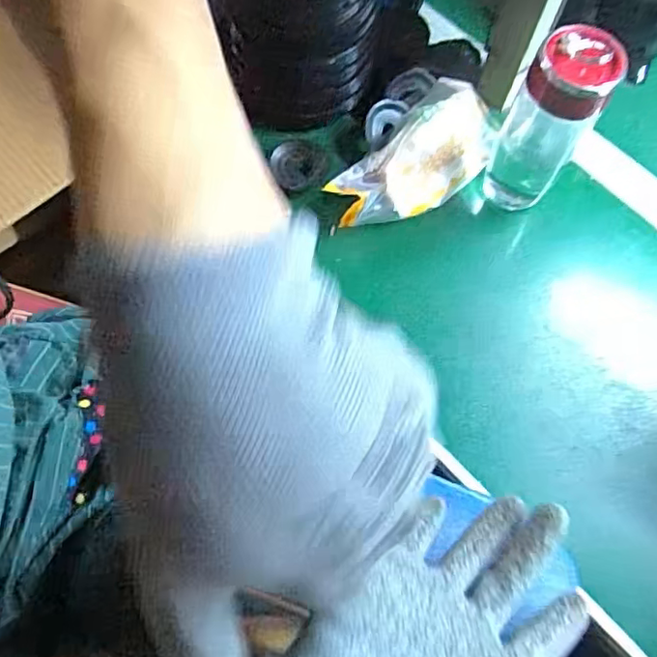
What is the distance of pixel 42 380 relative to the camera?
0.41 m

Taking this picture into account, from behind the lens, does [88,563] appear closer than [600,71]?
Yes

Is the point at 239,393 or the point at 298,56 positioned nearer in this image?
the point at 239,393

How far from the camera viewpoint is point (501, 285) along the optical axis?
1.891ft

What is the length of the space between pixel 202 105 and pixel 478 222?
1.568 ft

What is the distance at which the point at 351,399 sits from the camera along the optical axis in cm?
16.2

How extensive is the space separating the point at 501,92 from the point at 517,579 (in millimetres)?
528

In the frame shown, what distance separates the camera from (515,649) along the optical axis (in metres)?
0.27

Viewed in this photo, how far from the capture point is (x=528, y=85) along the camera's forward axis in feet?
1.60

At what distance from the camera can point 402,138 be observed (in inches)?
21.94

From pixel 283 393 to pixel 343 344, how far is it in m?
0.02

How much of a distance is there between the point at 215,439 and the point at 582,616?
0.25 metres

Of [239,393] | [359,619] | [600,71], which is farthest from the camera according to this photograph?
[600,71]

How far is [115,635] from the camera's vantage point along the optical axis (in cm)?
36.2

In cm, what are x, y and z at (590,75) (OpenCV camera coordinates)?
(20.4, -19.7, 46.1)

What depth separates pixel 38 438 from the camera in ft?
1.24

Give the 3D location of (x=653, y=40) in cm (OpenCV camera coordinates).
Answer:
(37.0, -32.8, 67.4)

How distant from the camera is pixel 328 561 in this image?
161 mm

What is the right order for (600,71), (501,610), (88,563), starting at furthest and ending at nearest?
(600,71) > (88,563) > (501,610)

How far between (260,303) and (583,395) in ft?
1.56

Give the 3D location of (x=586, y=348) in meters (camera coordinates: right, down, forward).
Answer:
(0.244, 0.019, 0.560)

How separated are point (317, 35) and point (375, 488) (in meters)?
0.49

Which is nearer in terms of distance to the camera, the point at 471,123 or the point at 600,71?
the point at 600,71
